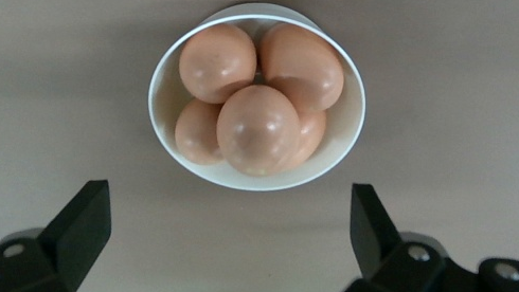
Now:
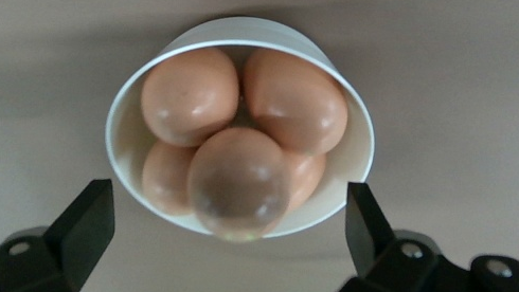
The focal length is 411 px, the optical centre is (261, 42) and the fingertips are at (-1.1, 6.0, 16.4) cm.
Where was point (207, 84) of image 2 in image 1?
[233, 50]
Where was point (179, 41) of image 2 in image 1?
[209, 19]
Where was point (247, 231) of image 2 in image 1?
[263, 166]
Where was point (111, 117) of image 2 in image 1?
[154, 82]
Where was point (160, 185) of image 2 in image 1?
[191, 138]
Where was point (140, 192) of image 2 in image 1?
[173, 147]
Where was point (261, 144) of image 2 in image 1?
[275, 97]
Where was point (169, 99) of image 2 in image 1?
[204, 61]
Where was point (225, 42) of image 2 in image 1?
[247, 16]
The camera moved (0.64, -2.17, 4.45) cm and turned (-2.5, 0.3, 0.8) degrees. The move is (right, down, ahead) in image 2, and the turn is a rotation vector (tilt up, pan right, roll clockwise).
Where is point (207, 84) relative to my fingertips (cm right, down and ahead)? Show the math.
Match in image 1: (233, 50)
Lens distortion: small
Corrected for the turn = (233, 50) rotated by (2.5, -0.3, -0.8) degrees = (231, 32)
Disparity in y = 32 − 84 = -52 px
Pixels from centre = 32 − 42 = -10 px
Depth = (focal length × move down − pixels from centre × move ahead) ÷ disparity = (411 × (-2.17) − (-10) × 4.45) ÷ (-52) = (-891.87 − (-44.5)) ÷ (-52) = -847.37 ÷ (-52) = 16.3 cm
Right of the camera = (x − centre x) × depth ÷ focal length = (207 − 261) × 16.3 ÷ 411 = -2.1 cm
Down from the camera = (y − centre y) × depth ÷ focal length = (84 − 42) × 16.3 ÷ 411 = 1.7 cm
Offset = (right, down, depth) − fingertips = (-2.1, 1.7, 16.3) − (-1.1, 6.0, 16.4) = (-1.0, -4.3, -0.1) cm
If I closed now, would that point be between the fingertips? no
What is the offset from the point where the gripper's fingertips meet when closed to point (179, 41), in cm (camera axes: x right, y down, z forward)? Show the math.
Match in image 1: (209, 19)
Lens distortion: small
Corrected for the turn = (209, 19) rotated by (2.5, -0.3, -0.8) degrees = (206, 2)
Disparity in y = 2 − 41 = -39 px
Pixels from centre = 2 − 42 = -40 px
Depth = (focal length × move down − pixels from centre × move ahead) ÷ disparity = (411 × (-2.17) − (-40) × 4.45) ÷ (-39) = (-891.87 − (-178)) ÷ (-39) = -713.87 ÷ (-39) = 18.3 cm
Right of the camera = (x − centre x) × depth ÷ focal length = (179 − 261) × 18.3 ÷ 411 = -3.7 cm
Down from the camera = (y − centre y) × depth ÷ focal length = (41 − 42) × 18.3 ÷ 411 = 0.0 cm
Offset = (right, down, depth) − fingertips = (-3.7, 0.0, 18.3) − (-1.1, 6.0, 16.4) = (-2.6, -6.0, 1.9) cm
If I closed now, would that point be between the fingertips? no
